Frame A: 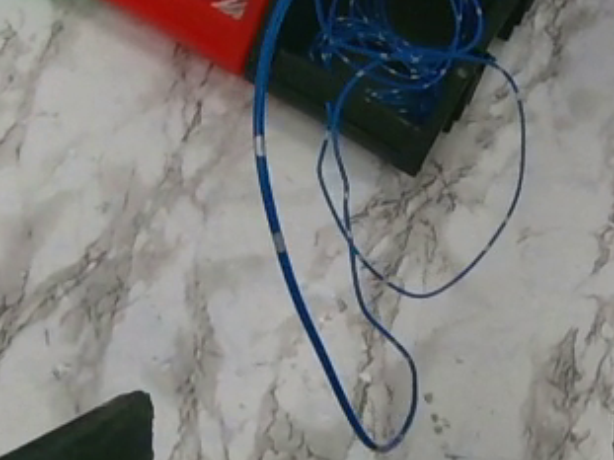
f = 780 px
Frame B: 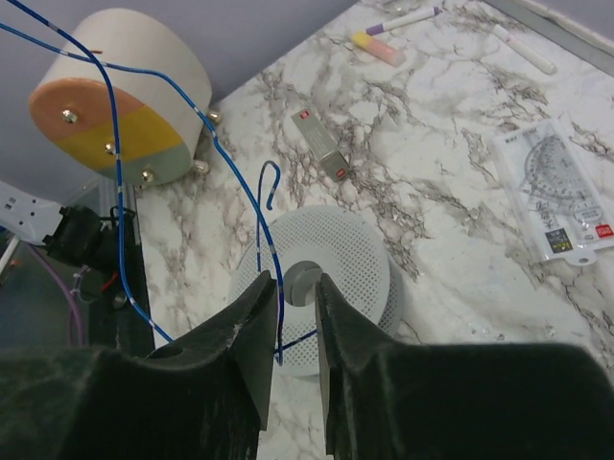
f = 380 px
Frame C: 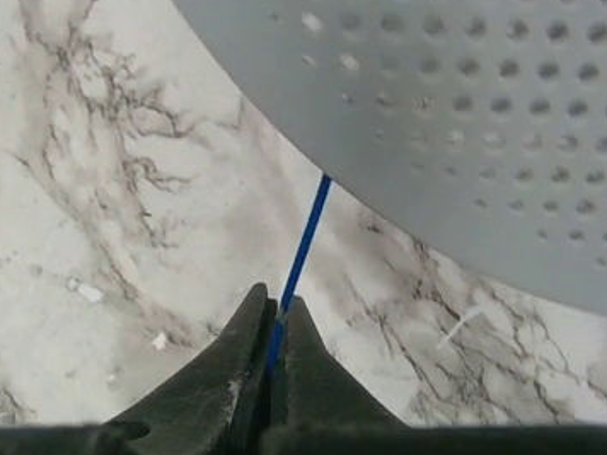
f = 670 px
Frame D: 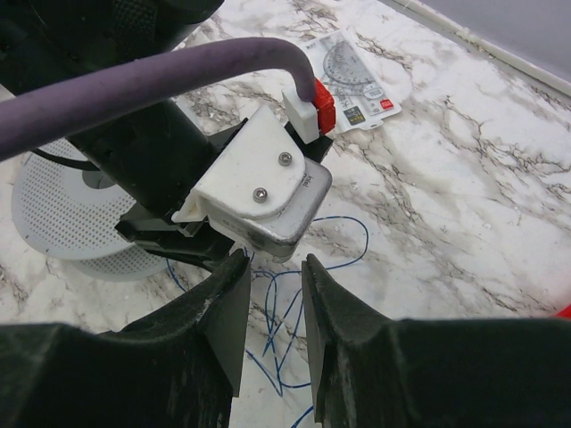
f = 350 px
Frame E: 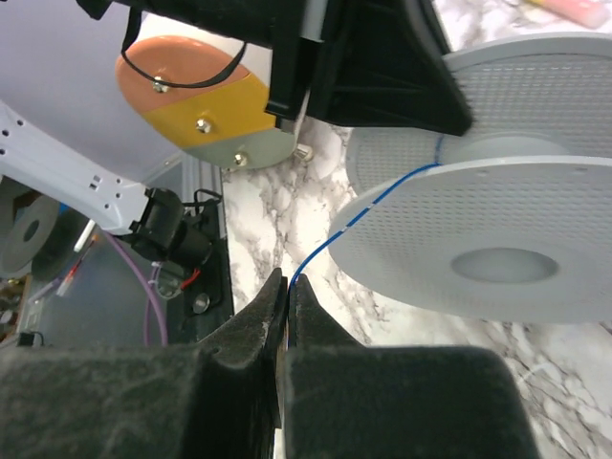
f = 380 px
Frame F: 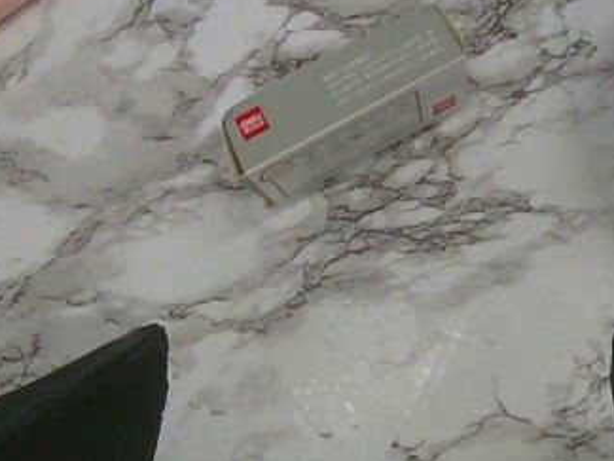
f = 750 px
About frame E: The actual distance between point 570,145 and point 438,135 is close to 0.068 m.
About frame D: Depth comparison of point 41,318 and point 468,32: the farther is point 468,32.
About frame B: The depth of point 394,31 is 0.644 m.
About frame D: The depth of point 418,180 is 0.365 m.
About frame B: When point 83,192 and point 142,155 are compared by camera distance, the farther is point 83,192.
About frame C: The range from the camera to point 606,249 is 0.078 m.
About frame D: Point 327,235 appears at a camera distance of 0.350 m.
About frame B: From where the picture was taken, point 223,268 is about 0.573 m away.
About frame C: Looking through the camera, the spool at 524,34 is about 0.062 m away.
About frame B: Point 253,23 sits 0.741 m from the camera.
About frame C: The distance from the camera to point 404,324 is 0.295 m.
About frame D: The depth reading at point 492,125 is 0.384 m.
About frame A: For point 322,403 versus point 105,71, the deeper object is point 105,71.
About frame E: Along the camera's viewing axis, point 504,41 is 0.158 m out.
